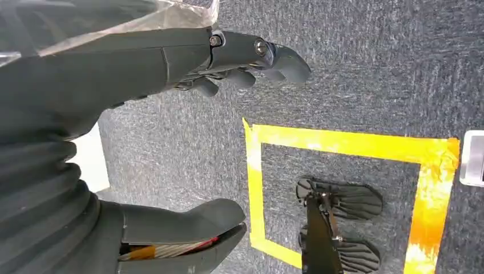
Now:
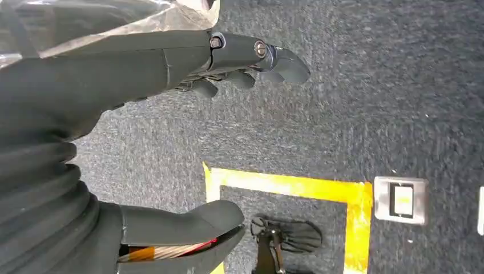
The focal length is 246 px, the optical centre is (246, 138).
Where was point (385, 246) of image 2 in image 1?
[470, 217]
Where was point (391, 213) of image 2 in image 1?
[482, 178]
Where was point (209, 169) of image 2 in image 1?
[250, 125]
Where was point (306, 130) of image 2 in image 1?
[370, 74]
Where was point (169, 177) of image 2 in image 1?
[207, 135]
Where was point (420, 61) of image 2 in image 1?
out of view
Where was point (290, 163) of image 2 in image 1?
[347, 116]
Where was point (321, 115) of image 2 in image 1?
[392, 52]
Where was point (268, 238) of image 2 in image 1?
[317, 201]
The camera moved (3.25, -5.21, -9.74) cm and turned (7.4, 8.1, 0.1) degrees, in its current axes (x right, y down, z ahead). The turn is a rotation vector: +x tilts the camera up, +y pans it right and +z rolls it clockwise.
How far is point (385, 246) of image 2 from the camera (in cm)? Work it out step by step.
Match in image 1: (470, 217)
Lens distortion: small
Without the rotation = (470, 217) rotated by (-7.4, -8.1, -0.1) degrees = (422, 242)
Shift in x = 422 − 385 = 37 px
Pixels from centre = 422 − 246 = 176 px
Depth = (focal length × move right − pixels from centre × move ahead) ÷ shift = (246 × 3.25 − 176 × (-9.74)) ÷ 37 = (799.5 − (-1714.24)) ÷ 37 = 2513.74 ÷ 37 = 67.9 cm
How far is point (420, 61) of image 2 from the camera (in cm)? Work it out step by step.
Match in image 1: out of view, so can't triangulate
Depth ≈ 57.8 cm
